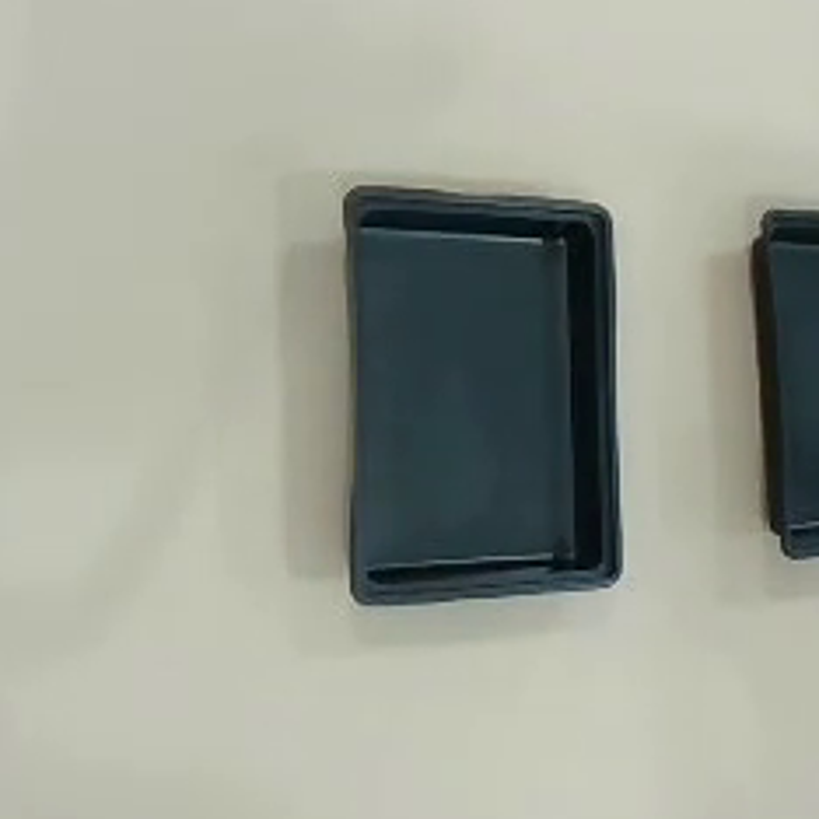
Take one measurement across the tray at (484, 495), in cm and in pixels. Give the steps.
Physical span ≈ 12.6 cm
Edge pixels: (356, 397), (612, 394)
Span in pixels = sqrt((612 - 356)^2 + (397 - 394)^2) = 256 px
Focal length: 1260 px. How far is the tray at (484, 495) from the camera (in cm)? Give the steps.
Depth = focal length * physical span / span in pixels = 1260 * 12.6 / 256 = 62.0 cm
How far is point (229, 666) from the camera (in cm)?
56.2
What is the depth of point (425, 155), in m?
0.601
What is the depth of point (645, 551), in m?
0.663
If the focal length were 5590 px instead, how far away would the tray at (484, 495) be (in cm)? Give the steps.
Depth = focal length * physical span / span in pixels = 5590 * 12.6 / 256 = 275.1 cm
